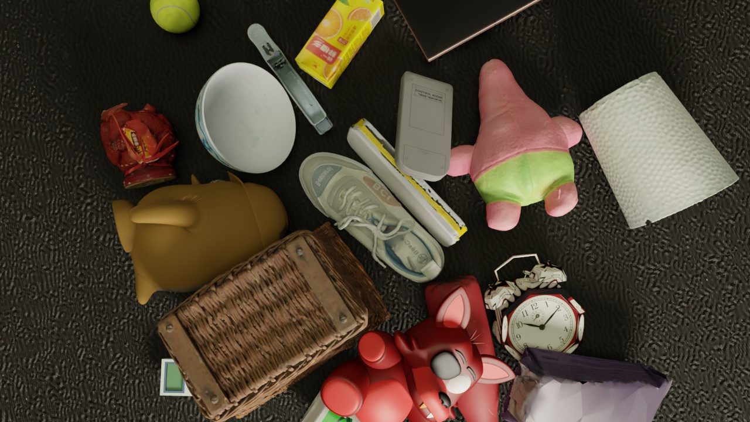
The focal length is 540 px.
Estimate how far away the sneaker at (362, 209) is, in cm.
71.4
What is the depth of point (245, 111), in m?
0.686
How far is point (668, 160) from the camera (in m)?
0.618
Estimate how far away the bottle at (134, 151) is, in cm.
73.0
